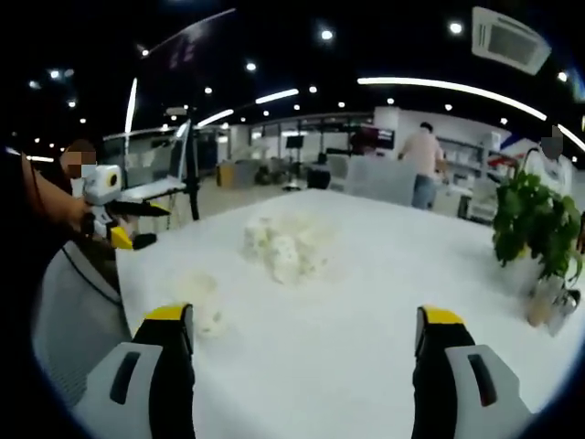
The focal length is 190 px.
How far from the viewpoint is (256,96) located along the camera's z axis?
14.144 feet

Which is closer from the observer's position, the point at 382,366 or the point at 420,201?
the point at 382,366

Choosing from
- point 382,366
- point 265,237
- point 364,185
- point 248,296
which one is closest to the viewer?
point 382,366

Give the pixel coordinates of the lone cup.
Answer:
(203, 306)

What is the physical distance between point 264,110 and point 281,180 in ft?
7.74

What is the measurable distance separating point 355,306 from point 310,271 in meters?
0.12

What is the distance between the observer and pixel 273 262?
381 millimetres

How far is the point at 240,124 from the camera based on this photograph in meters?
5.30

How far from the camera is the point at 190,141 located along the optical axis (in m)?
0.70

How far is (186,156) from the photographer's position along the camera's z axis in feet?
2.35

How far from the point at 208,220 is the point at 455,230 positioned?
3.461 feet

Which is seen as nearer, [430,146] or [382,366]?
[382,366]

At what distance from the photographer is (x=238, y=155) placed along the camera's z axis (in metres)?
5.52

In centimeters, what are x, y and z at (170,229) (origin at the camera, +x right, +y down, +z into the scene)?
(-49.0, 2.7, 60.7)

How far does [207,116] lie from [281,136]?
8.231 feet

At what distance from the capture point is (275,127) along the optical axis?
18.050ft

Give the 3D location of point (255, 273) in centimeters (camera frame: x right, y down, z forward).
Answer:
(-9.9, 11.2, 40.1)

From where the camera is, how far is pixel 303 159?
582.9 centimetres
